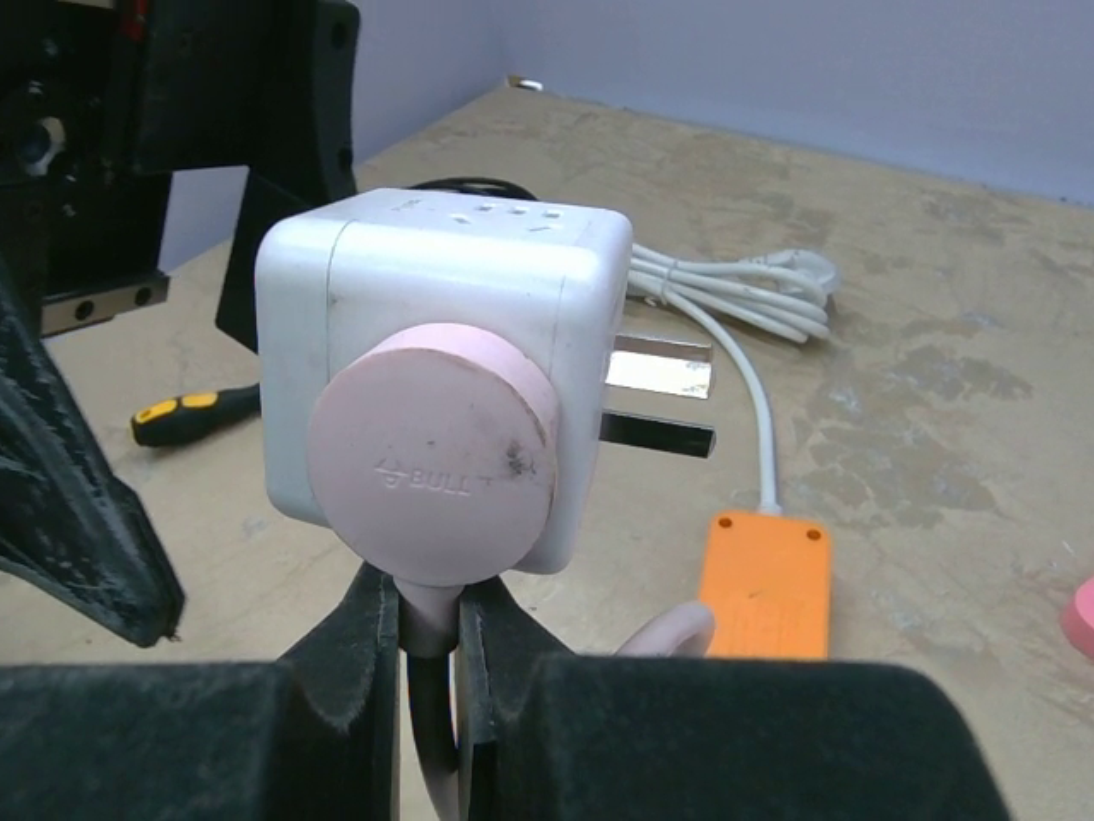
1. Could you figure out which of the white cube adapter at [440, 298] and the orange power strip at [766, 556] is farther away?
Given the white cube adapter at [440, 298] and the orange power strip at [766, 556], the farther one from the lens is the orange power strip.
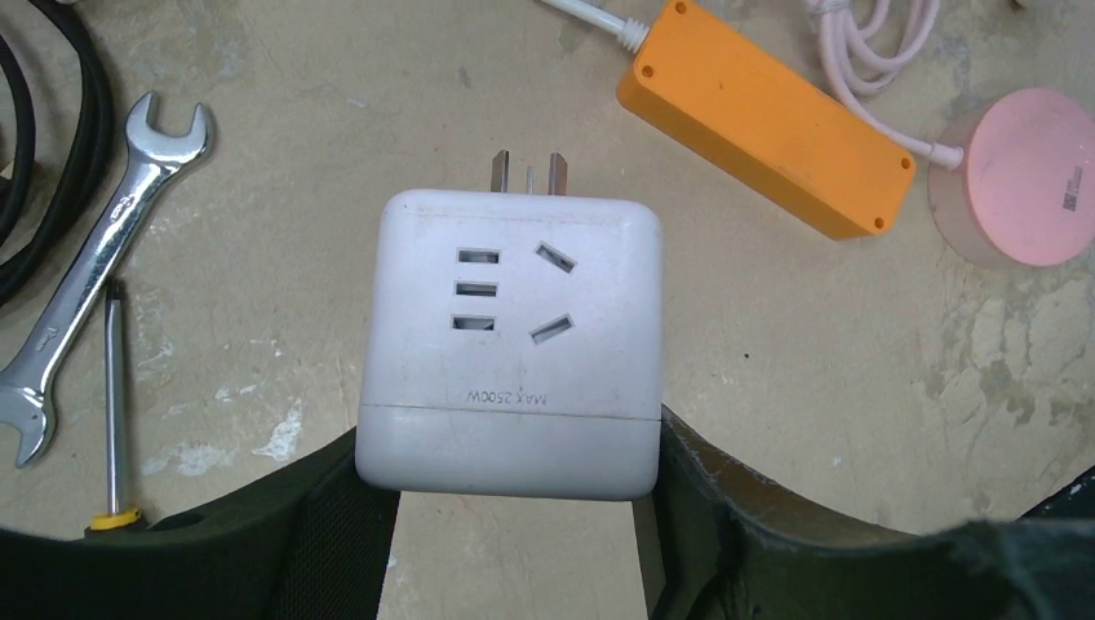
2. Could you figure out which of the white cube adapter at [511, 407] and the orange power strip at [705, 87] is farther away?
Given the white cube adapter at [511, 407] and the orange power strip at [705, 87], the farther one from the lens is the orange power strip.
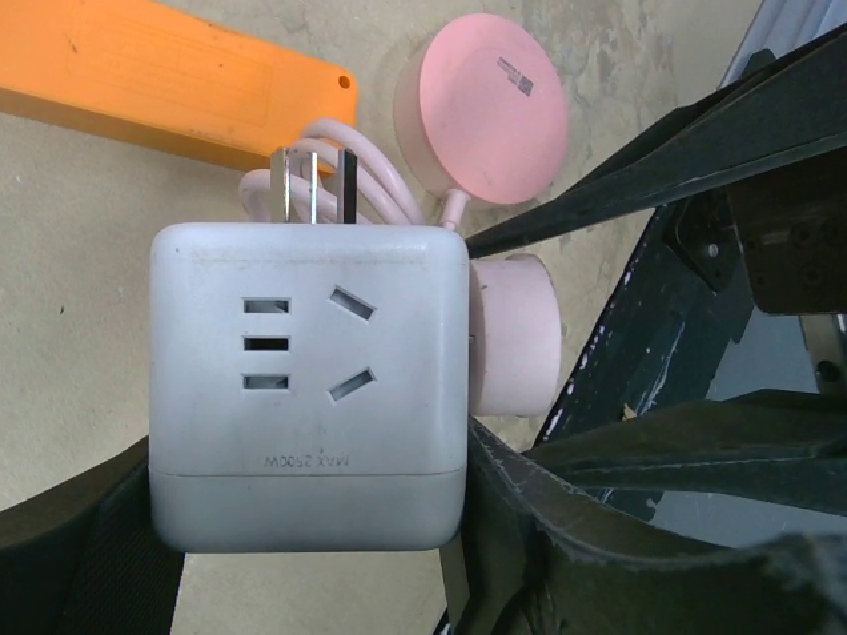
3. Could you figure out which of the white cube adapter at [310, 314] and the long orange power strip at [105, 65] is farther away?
Given the white cube adapter at [310, 314] and the long orange power strip at [105, 65], the farther one from the lens is the long orange power strip.
